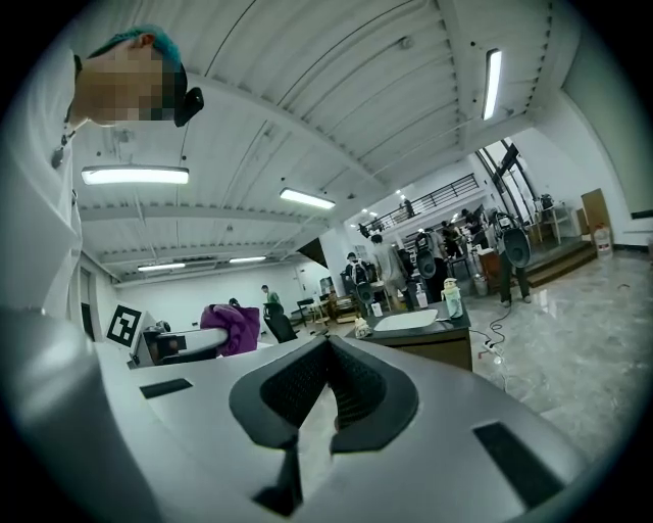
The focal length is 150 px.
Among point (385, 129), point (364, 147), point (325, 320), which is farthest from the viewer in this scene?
point (325, 320)

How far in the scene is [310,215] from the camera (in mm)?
3792

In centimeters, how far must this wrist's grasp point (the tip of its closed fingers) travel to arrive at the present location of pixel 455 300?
91.5

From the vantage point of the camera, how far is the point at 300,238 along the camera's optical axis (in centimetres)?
498.4

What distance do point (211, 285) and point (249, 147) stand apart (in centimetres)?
422.8

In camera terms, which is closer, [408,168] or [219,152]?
[219,152]

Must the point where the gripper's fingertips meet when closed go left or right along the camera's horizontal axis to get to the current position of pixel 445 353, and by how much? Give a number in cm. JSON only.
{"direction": "right", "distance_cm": 64.0}

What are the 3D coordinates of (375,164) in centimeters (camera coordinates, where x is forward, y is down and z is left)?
(249.5, -174.5, -87.8)

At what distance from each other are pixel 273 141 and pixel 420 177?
3006 mm

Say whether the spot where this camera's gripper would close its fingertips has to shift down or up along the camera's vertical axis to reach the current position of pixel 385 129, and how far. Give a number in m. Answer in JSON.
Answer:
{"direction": "up", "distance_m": 1.892}

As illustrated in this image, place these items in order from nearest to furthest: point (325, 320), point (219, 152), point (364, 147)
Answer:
1. point (219, 152)
2. point (364, 147)
3. point (325, 320)

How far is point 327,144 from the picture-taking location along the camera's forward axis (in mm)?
1609

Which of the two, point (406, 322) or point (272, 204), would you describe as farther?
point (272, 204)

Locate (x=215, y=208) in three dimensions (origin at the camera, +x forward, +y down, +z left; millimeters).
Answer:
(2225, -880, 1903)

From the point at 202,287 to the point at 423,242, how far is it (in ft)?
18.587

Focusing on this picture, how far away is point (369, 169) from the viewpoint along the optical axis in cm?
259.1

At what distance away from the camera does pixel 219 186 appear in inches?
72.71

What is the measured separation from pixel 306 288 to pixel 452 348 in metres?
4.799

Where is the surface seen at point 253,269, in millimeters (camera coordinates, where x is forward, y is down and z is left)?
(4962, 288, 2524)

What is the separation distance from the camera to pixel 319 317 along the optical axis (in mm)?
4021

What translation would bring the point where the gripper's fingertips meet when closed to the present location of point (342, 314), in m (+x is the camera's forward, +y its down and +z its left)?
(4.015, 1.419, -0.406)

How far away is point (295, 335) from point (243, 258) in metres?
3.626

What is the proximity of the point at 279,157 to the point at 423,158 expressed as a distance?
2.828 meters

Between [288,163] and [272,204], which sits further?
[272,204]

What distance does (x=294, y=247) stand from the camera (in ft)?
16.595

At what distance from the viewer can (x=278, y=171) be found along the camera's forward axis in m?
2.013

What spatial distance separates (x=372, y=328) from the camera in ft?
3.439
